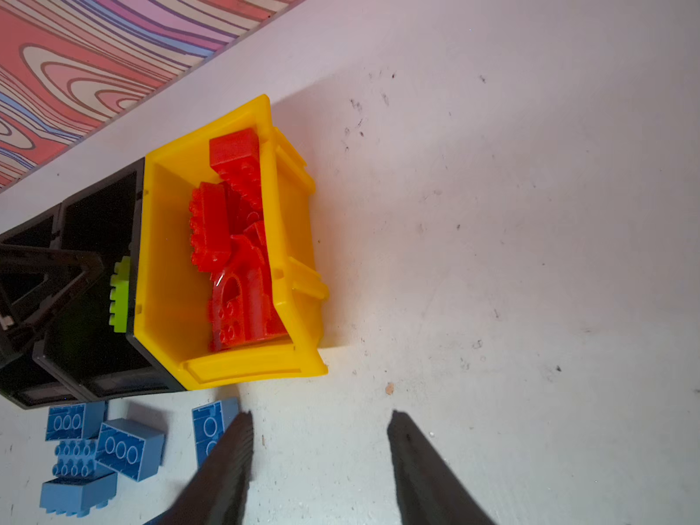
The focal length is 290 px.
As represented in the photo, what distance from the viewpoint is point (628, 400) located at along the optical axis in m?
0.17

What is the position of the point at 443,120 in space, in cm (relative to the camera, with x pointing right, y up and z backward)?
(7.2, 10.4, -24.1)

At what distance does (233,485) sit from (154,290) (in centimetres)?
17.7

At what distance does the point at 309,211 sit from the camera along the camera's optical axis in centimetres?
26.0

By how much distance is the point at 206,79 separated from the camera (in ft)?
1.16

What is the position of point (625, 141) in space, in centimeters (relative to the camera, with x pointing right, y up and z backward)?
(16.7, 7.0, -20.1)

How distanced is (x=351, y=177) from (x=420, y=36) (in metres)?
0.13

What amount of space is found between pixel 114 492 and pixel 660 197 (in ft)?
1.56

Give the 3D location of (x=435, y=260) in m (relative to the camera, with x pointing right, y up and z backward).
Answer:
(0.059, 0.001, -0.219)

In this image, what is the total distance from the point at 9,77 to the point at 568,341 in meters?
0.69

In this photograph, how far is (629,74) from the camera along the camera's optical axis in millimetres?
208

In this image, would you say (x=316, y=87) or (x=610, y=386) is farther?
(x=316, y=87)

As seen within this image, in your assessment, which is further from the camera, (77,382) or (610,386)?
(77,382)

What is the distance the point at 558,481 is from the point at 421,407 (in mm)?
74

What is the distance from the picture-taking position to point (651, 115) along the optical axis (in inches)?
7.86

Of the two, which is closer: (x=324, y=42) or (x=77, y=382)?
(x=77, y=382)

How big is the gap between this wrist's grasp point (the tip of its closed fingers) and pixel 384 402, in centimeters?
12.6

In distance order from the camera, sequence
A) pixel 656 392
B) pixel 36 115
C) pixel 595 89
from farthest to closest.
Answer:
pixel 36 115
pixel 595 89
pixel 656 392

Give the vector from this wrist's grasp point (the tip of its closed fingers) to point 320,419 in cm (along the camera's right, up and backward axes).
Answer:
(-1.1, -5.9, -12.4)

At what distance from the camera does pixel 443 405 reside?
197mm

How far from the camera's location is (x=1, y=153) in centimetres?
46.0

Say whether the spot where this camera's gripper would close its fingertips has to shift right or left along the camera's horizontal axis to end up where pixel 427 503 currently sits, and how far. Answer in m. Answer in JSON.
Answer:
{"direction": "right", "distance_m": 0.029}

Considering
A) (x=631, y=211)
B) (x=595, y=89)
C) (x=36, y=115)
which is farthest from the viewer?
(x=36, y=115)

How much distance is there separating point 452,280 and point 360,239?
0.07m

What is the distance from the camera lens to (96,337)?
0.849 ft

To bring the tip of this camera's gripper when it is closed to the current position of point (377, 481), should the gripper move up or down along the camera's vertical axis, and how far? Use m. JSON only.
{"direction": "down", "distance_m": 0.086}

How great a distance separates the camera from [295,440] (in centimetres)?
22.0
